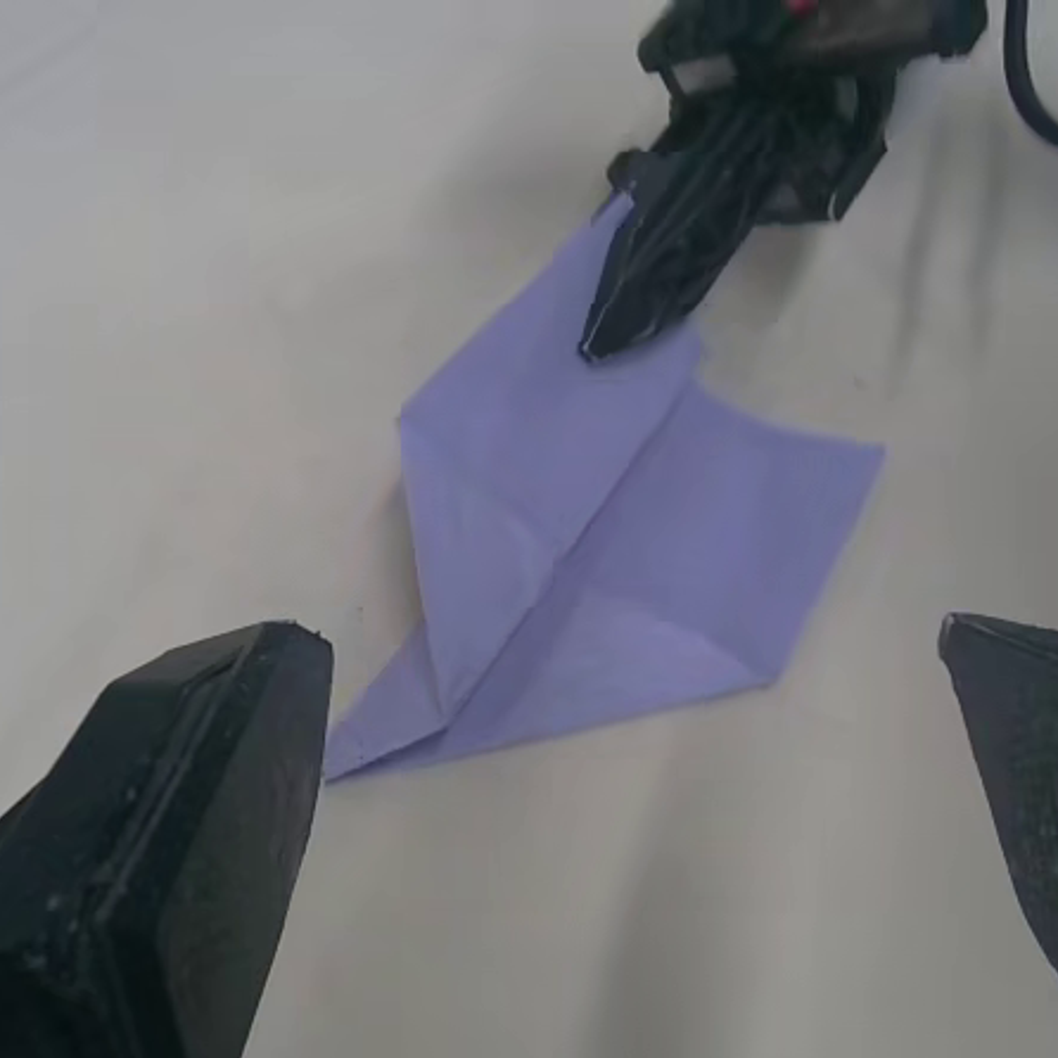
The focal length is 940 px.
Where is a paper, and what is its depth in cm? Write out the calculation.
Location: (629, 544)
Edge pixels: (402, 423), (696, 698)
Size in pixels = √((696 − 402)² + (698 − 423)²) = 403 px
Real size ≈ 9.6 cm
Distance from the camera = focal length × real size ÷ size in pixels = 940 × 9.6 ÷ 403 = 22.4 cm
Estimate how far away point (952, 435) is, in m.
0.251
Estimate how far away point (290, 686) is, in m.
0.085
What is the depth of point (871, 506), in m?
0.234
